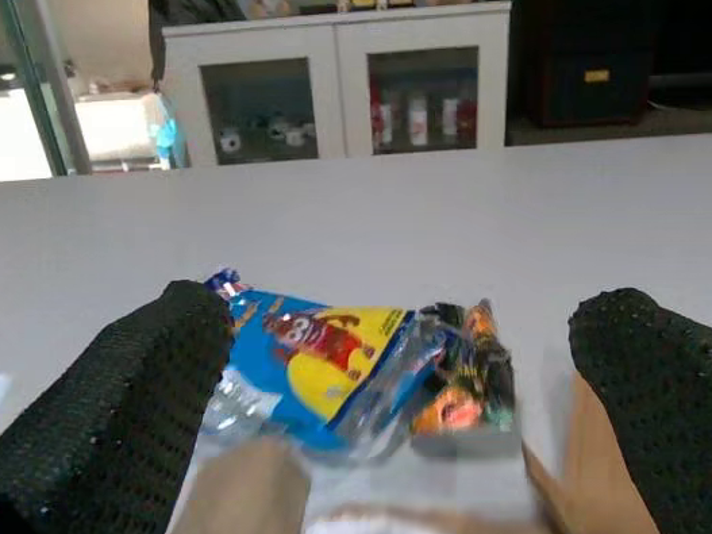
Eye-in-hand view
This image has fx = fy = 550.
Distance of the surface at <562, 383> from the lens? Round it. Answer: 27 cm.
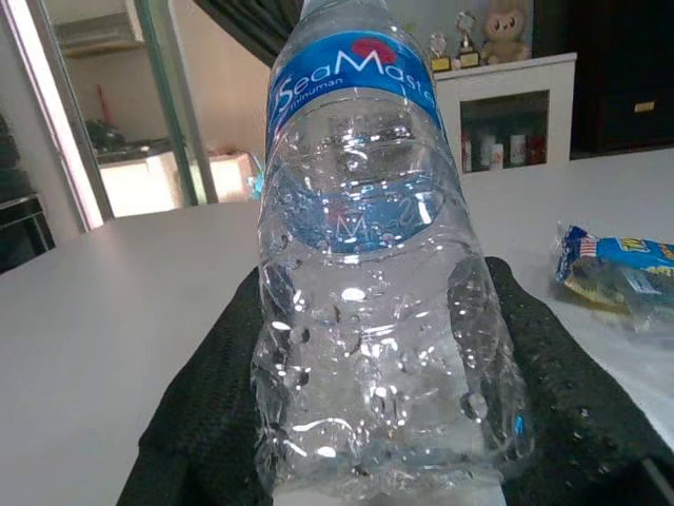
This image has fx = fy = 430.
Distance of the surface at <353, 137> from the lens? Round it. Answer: 10 cm.
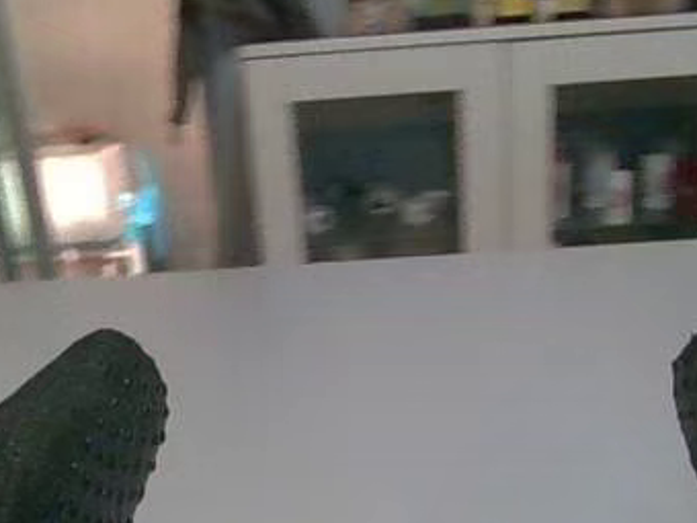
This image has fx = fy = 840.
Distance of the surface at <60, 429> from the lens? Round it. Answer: 8 cm.
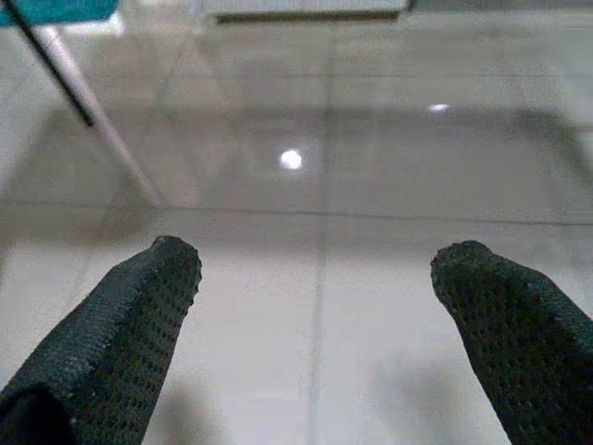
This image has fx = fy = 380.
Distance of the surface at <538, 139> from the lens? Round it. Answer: 91 cm.
